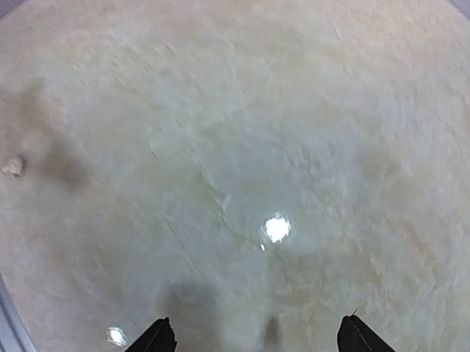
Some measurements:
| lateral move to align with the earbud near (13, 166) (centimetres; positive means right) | -23.6 |
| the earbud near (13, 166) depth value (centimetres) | 20.8 |
